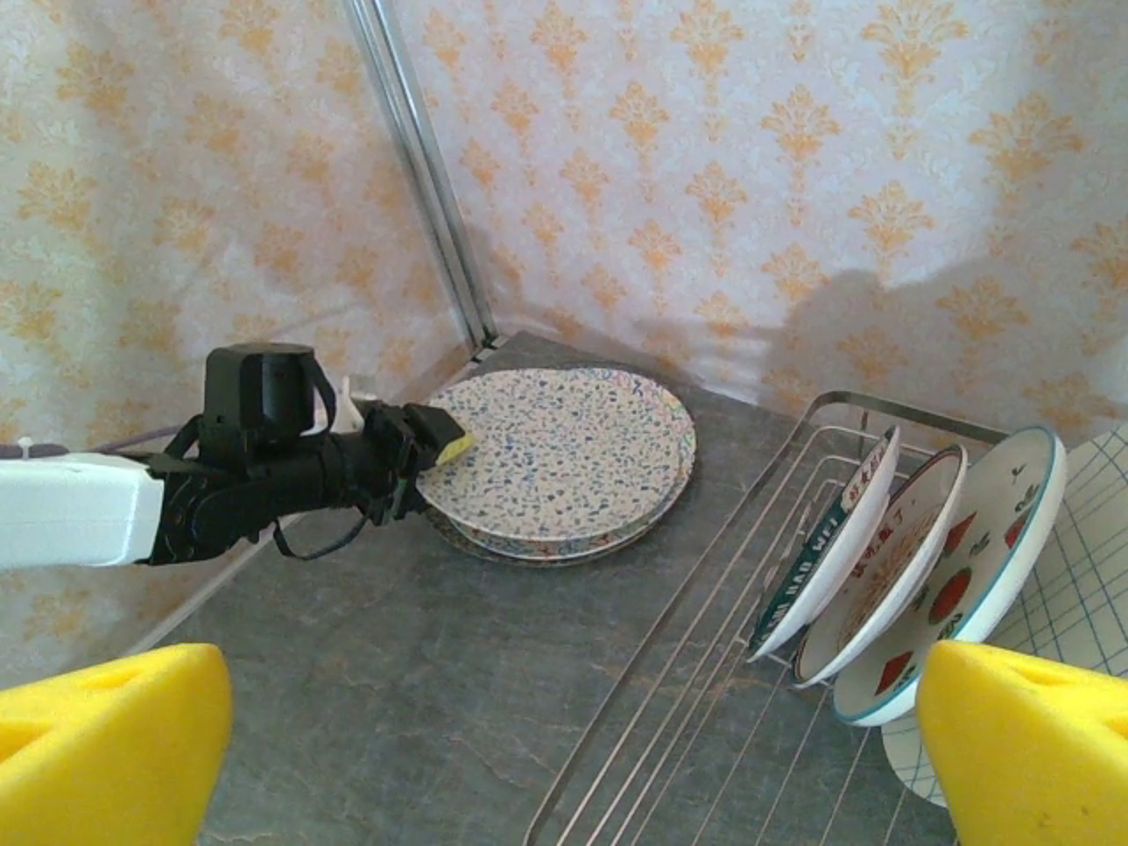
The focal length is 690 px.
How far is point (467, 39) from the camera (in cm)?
64.2
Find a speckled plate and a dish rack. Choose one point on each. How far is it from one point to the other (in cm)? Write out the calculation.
Speckled plate: pixel (573, 462), depth: about 65.0 cm
Dish rack: pixel (656, 767), depth: about 46.0 cm
Difference in the image plane: about 20.0 cm
Depth difference = 65.0 - 46.0 = 19.0 cm
Total distance = sqrt(difference in the image plane^2 + depth difference^2) = sqrt(20.0^2 + 19.0^2) = 27.6 cm
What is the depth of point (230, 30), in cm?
59.4
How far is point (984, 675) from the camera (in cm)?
8.0
